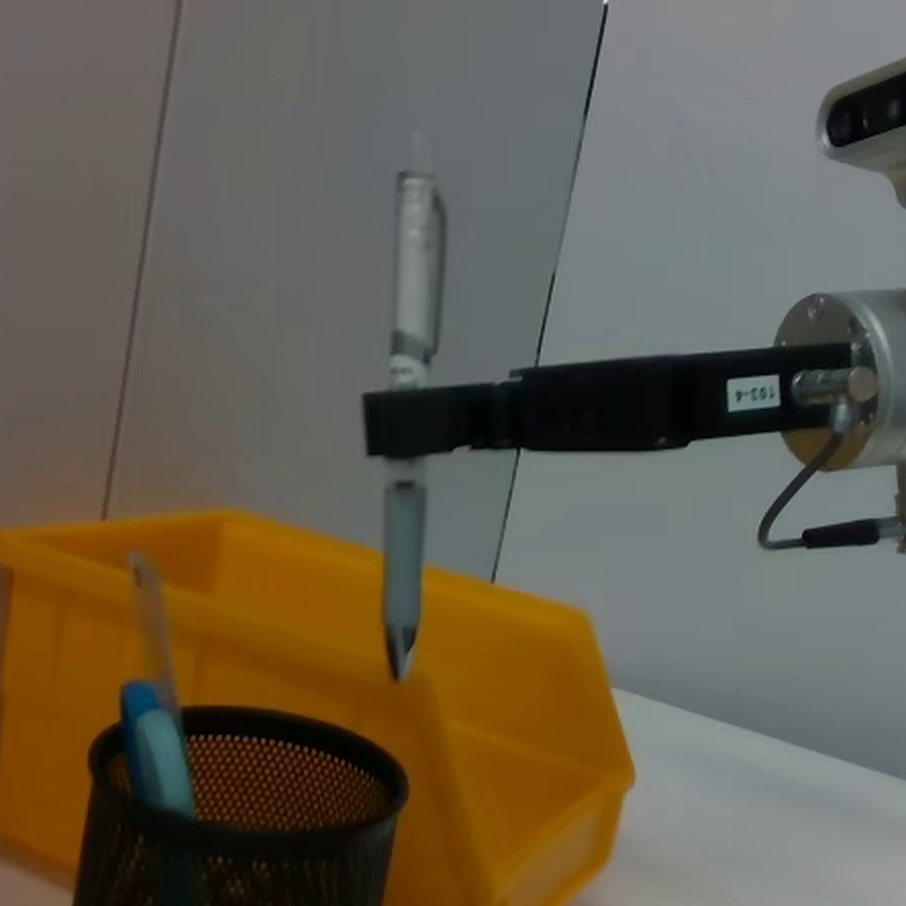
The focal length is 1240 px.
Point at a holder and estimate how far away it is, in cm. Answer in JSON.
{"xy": [237, 868], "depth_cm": 29.6}
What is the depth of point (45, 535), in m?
0.465
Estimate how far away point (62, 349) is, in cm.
46.2
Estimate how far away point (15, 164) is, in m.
0.425
